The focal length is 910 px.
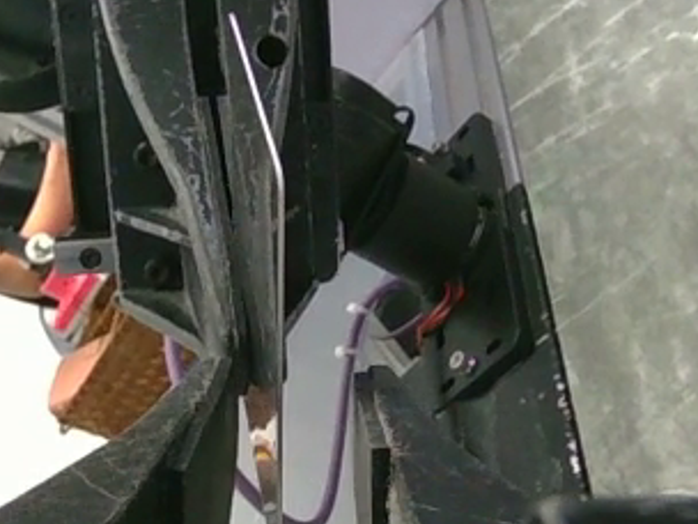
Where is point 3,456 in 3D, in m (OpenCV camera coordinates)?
(-1.004, 0.563, 2.589)

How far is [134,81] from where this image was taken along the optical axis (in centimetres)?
20.1

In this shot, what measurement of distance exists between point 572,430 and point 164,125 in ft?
0.81

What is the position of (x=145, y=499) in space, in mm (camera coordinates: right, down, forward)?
(-20, 23, 88)

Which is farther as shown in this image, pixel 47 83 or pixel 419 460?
pixel 47 83

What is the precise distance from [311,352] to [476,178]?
7.18 inches

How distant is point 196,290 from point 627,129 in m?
0.30

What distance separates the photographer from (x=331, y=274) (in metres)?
0.25

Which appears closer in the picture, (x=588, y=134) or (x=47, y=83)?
(x=47, y=83)

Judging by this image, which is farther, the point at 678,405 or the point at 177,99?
the point at 678,405

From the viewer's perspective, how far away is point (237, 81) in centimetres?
20.2

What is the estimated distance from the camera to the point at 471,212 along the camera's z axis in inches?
19.28

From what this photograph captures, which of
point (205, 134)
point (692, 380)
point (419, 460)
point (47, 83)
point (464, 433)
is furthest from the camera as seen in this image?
point (464, 433)

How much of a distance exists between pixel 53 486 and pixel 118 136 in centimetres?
14.6

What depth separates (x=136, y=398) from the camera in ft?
2.95

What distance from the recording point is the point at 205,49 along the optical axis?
0.688 ft

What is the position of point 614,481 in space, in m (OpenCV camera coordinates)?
(0.101, 0.084, 0.345)

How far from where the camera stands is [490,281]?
1.533 ft

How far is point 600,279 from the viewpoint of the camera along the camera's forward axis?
40.9 centimetres

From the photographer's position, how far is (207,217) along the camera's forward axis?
182mm

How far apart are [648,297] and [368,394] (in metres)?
0.28

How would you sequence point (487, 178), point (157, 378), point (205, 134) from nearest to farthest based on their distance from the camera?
point (205, 134) → point (487, 178) → point (157, 378)

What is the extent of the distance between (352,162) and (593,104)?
138 mm
